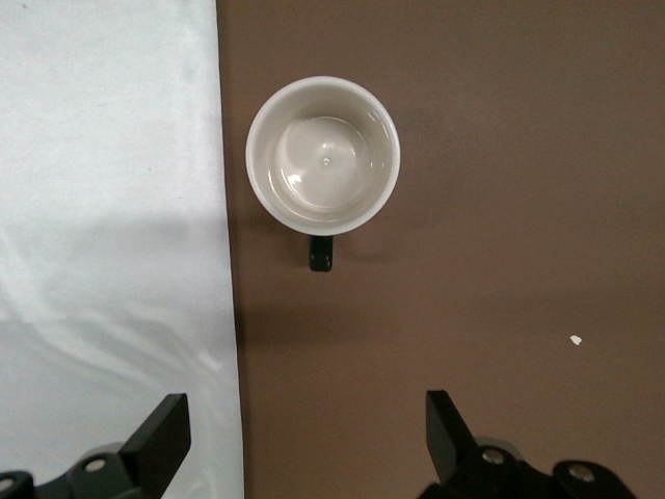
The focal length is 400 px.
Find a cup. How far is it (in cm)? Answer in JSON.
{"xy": [322, 155], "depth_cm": 32.9}
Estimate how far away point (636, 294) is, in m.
0.348
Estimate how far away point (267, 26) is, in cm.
31.2
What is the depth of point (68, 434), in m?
0.379
